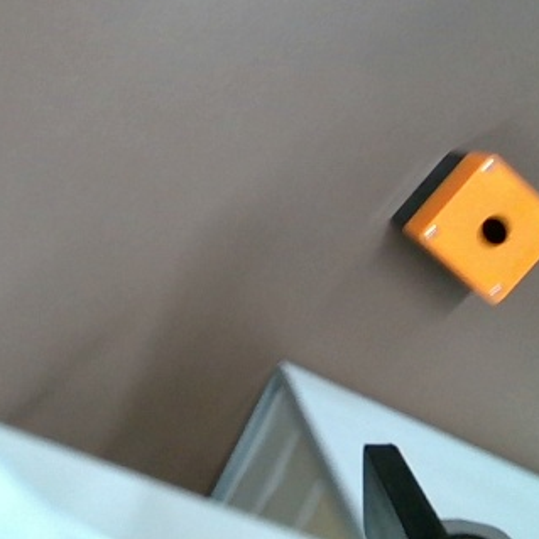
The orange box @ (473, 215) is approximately 10 cm in width.
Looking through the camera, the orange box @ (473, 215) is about 44 cm away.
